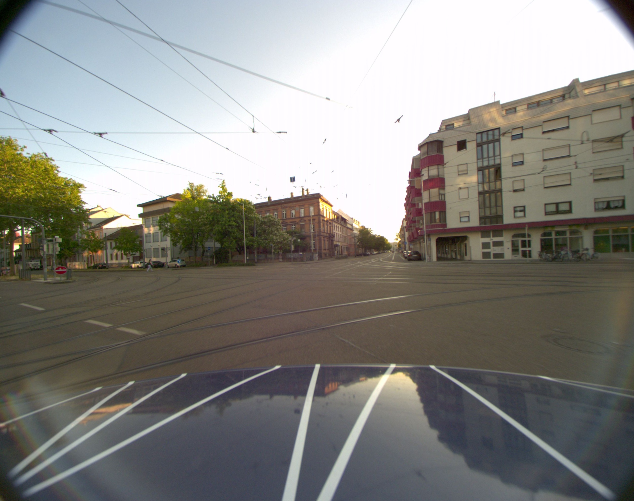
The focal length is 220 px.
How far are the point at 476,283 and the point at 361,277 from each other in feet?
19.6

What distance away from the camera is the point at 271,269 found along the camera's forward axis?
2389 cm

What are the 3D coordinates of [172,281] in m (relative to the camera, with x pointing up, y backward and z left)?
(-2.08, -15.98, 10.47)

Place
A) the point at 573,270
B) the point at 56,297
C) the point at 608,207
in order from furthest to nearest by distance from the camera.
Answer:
the point at 608,207 → the point at 573,270 → the point at 56,297

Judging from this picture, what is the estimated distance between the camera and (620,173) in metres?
20.3

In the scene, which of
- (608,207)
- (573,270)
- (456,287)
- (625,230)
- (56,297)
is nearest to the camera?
(456,287)

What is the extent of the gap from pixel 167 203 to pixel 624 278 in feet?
212

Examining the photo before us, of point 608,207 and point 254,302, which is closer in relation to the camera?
point 254,302

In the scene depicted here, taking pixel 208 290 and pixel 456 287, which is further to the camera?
pixel 208 290

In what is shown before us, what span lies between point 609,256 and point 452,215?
13458mm

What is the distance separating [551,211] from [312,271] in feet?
82.8

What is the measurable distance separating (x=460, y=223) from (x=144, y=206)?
66.7 m

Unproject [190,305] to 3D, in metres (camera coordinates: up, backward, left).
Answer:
(-1.84, -7.84, 4.51)

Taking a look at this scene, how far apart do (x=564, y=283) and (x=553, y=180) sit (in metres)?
21.0

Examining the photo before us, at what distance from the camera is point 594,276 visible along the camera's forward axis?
10.3 meters

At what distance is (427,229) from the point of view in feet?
87.0

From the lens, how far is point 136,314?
6.85 meters

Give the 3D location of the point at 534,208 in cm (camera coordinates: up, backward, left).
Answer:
(455, -2298, -2236)

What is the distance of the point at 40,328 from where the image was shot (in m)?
5.78

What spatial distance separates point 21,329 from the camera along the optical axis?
19.1ft

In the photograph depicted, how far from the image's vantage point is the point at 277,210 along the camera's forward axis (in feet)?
199

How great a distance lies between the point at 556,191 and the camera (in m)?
22.2

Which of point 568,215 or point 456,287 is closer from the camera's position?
point 456,287
